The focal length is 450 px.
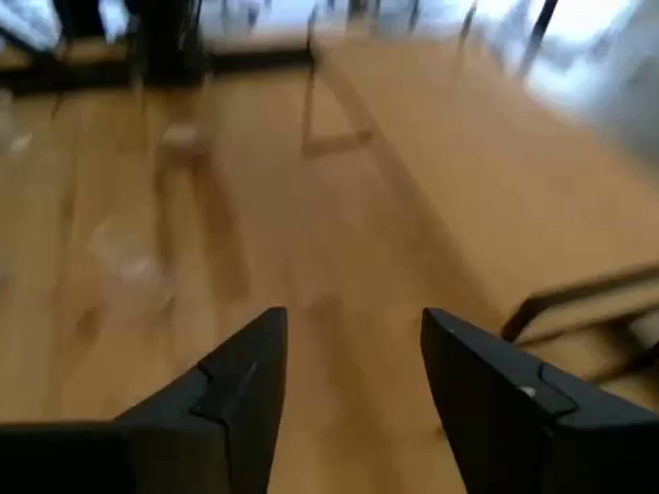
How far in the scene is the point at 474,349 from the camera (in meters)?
0.08

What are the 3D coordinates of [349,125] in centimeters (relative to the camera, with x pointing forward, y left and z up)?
(64.0, -2.8, 17.4)

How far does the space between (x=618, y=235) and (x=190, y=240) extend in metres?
0.39

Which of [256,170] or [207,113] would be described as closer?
[256,170]

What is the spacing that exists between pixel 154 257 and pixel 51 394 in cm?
15.6

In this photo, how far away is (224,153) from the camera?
580 mm

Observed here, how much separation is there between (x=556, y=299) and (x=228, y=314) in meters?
0.28

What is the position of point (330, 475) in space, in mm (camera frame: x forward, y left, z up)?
(329, 0, -169)

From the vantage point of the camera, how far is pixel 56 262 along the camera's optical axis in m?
0.44

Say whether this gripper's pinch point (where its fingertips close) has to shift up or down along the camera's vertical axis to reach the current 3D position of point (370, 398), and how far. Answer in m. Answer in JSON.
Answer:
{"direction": "down", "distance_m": 0.107}

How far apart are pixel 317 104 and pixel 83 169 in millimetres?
336

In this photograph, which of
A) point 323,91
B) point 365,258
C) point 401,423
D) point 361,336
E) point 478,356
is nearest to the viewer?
point 478,356

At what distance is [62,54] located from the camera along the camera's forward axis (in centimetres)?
64.6

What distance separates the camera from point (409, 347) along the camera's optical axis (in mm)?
406

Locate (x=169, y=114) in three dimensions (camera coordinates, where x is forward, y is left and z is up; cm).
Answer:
(63.3, 22.9, 19.0)

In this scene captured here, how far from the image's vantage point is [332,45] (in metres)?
0.48

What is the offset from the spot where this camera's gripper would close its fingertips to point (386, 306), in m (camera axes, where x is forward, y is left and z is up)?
(0.325, -0.047, -0.039)

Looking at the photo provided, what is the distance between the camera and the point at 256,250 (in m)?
0.47

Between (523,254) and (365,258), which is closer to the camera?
(523,254)

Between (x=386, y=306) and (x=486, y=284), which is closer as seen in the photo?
(x=486, y=284)

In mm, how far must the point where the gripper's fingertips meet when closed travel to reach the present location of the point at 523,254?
217

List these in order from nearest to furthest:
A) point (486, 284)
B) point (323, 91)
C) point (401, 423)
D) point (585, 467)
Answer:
1. point (585, 467)
2. point (486, 284)
3. point (401, 423)
4. point (323, 91)

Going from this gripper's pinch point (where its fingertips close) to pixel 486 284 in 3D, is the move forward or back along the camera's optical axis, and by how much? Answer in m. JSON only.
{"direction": "forward", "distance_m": 0.163}

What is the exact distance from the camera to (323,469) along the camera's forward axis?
1.087 ft

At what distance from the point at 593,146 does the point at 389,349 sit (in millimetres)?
247

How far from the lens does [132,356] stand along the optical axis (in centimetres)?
38.1

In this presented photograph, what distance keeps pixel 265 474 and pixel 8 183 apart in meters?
0.58
